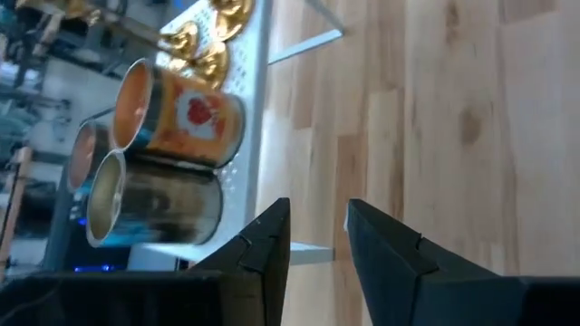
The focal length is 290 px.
If the metal candle tin at (156, 203) were pushed directly toward the centre of the photo, which way would it move in the image, right or left?
Answer:
right
After a top-bottom mirror of this image, would the metal candle tin at (156, 203) sit in the left or right half?
Answer:
left
